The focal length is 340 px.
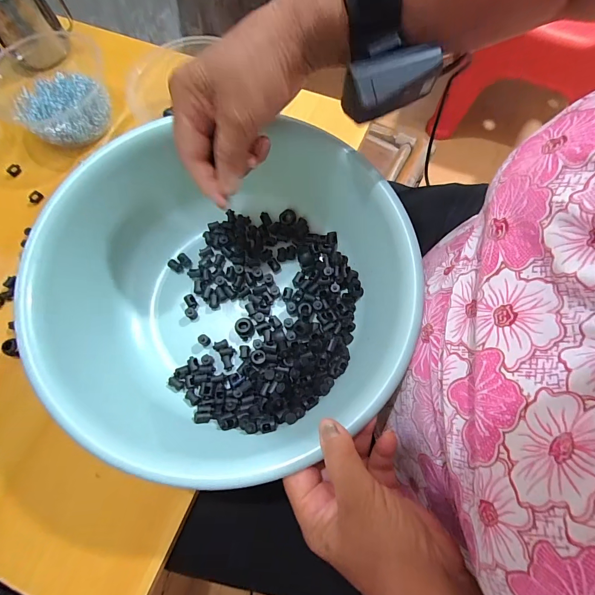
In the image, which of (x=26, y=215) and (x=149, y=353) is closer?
(x=149, y=353)

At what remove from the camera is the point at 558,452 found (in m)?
0.128

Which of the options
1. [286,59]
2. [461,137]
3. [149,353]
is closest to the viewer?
[286,59]

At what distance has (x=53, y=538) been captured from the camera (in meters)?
0.297

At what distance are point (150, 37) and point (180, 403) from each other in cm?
98.3

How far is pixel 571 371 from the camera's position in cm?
14.0

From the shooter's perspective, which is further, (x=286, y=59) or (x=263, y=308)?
(x=263, y=308)

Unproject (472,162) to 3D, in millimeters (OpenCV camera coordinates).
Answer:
(532, -406, 1037)

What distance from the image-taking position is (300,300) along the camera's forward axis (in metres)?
0.352

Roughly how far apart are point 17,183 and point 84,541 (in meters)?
0.404

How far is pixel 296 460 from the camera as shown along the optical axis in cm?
22.7

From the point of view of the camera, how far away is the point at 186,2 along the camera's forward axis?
3.327 ft

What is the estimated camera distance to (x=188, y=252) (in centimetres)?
37.3

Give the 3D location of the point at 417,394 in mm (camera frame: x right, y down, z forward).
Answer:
(88, 72, 241)

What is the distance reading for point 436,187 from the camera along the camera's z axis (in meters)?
0.410

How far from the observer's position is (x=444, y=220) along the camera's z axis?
0.383 meters

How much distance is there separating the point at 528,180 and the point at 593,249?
5.4 cm

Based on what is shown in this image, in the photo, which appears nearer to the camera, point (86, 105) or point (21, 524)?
point (21, 524)

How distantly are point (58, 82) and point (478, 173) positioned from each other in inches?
40.97

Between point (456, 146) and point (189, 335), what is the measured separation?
102.6 centimetres

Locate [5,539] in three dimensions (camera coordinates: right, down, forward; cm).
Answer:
(-25.3, 21.1, 29.8)

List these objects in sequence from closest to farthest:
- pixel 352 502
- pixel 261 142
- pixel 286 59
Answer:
1. pixel 352 502
2. pixel 286 59
3. pixel 261 142

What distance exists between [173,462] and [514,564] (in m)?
0.198
